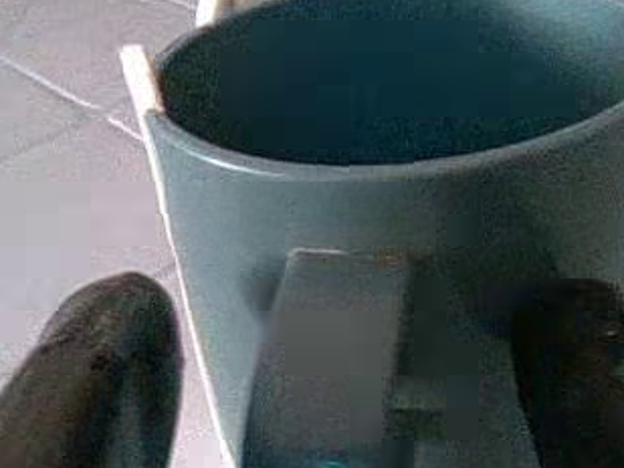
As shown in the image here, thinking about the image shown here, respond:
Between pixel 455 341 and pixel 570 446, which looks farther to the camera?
pixel 455 341

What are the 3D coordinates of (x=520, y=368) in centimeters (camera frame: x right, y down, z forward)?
(2.5, 1.7, 10.1)

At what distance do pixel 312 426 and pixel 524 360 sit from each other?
0.03 m

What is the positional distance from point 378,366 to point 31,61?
354 millimetres

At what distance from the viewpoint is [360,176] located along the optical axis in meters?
0.10

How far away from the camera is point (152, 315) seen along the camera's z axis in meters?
0.09

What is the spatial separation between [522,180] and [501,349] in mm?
26

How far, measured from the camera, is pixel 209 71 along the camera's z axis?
0.484ft

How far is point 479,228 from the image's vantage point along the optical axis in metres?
0.10

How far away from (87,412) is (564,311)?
5.5 cm

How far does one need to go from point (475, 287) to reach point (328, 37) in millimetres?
80

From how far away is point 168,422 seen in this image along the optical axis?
9.1 centimetres

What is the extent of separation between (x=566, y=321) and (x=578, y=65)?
72 mm

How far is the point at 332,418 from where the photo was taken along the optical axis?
0.260ft

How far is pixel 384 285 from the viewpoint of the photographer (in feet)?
0.30

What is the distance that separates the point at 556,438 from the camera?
84mm

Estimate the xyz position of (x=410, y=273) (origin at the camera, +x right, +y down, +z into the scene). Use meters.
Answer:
(0.011, 0.005, 0.095)

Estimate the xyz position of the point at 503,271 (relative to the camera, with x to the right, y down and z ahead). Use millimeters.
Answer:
(24, 5, 102)

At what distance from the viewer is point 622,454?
69 mm
